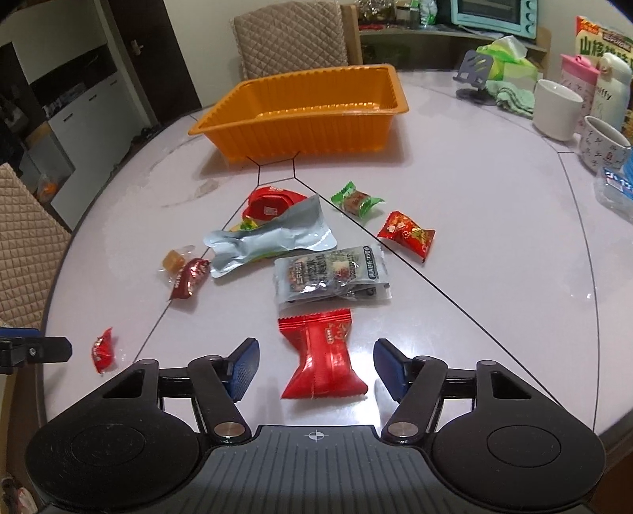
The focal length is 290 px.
- The surface at (x=95, y=147) and the surface at (x=238, y=118): which one is nearer to the camera?
- the surface at (x=238, y=118)
- Tell me the distance from the camera to the surface at (x=299, y=180).
- about 334 mm
- In this photo, does the surface at (x=105, y=156) lie less than 1200 mm from the point the shot was taken from? Reply YES or NO.
- NO
- Would the surface at (x=107, y=104) be farther from the viewpoint than the surface at (x=567, y=271)? Reply YES or NO.
- YES
- Could you estimate how far the surface at (x=222, y=334) is from the camera?
- about 230 mm
- Say how far the surface at (x=105, y=156) is from the surface at (x=95, y=147).
- about 143 mm
- Give the 3D distance separating the surface at (x=222, y=334) and the surface at (x=299, y=180).
- about 198 mm
- Now find how far the surface at (x=107, y=104) is from the surface at (x=567, y=271).
- about 3124 mm
